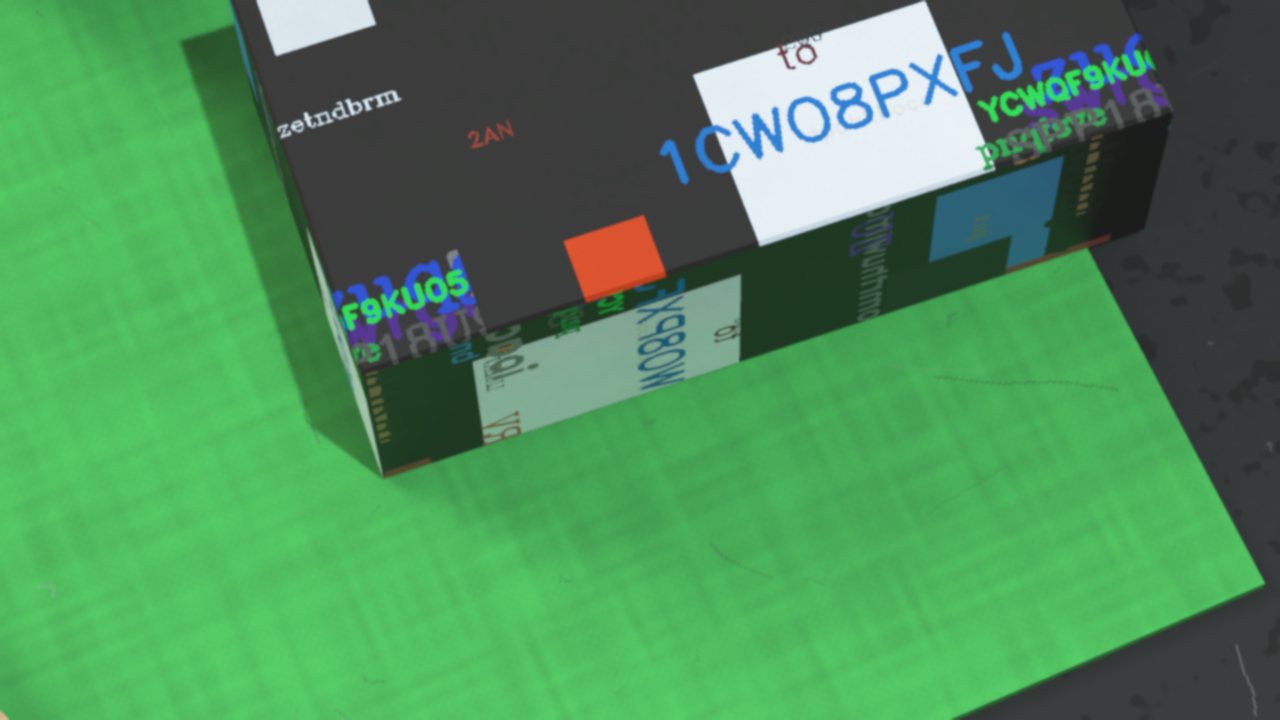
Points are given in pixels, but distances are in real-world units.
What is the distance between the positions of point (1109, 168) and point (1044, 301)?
1.65 inches

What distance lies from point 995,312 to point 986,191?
0.048 m

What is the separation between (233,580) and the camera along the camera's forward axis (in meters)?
0.788

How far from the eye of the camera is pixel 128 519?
2.602ft

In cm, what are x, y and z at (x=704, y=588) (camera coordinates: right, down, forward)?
(1.3, 4.6, 78.5)

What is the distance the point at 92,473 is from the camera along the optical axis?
0.797 m

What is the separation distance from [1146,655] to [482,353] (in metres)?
0.147

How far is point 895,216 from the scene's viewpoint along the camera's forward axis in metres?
0.761

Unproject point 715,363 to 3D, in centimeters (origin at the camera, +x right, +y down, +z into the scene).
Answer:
(1.5, 0.1, 79.9)

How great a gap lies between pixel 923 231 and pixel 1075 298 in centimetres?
5.0

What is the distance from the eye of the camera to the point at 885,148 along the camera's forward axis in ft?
2.488

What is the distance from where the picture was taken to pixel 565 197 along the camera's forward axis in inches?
29.75

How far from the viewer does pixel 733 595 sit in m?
0.785

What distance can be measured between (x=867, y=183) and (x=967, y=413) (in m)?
0.066

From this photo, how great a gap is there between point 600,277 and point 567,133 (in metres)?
0.031

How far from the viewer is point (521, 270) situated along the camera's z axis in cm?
75.0

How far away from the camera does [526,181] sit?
757 mm

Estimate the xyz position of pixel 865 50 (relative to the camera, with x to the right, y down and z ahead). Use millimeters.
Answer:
(44, -60, 767)
